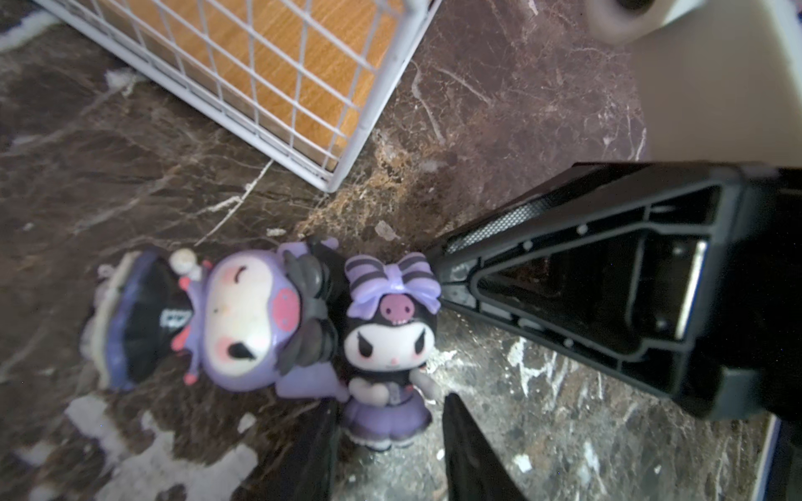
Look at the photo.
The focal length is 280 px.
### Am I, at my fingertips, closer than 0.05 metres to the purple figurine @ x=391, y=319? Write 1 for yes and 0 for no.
1

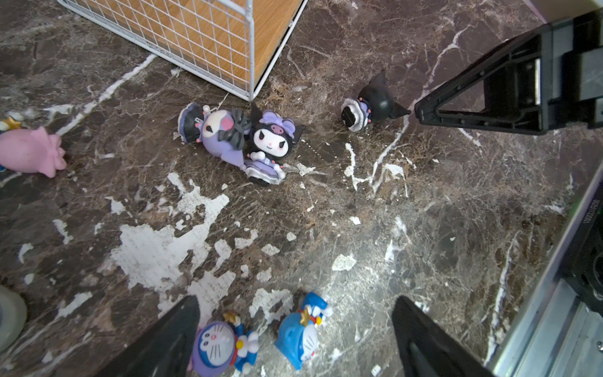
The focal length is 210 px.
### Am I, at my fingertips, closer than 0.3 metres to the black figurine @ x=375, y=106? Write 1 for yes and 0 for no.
1

